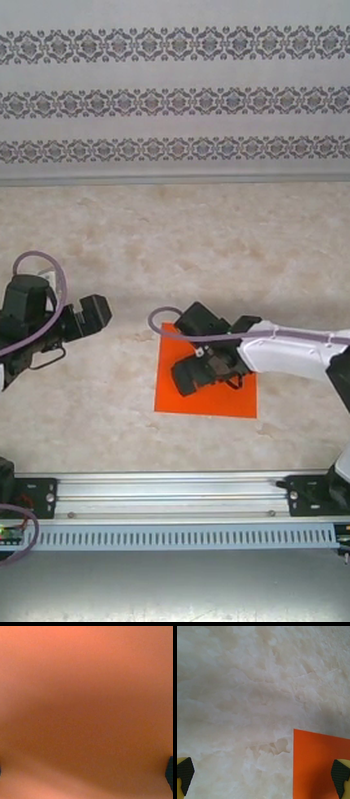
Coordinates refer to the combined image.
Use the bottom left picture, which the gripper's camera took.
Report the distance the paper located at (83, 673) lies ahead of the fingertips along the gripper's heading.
12 mm.
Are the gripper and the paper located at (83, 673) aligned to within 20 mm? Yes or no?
No.
